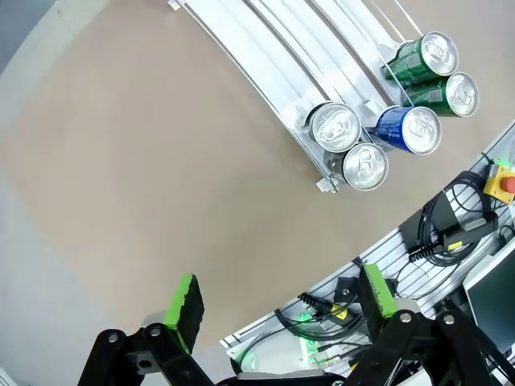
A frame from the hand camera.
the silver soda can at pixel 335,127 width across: 5.4cm
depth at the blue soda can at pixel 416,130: 26.8cm
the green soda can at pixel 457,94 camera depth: 25.4cm
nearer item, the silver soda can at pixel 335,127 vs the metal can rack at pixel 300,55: the silver soda can
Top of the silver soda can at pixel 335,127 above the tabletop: 12.8cm
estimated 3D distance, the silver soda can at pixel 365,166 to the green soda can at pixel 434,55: 14.9cm
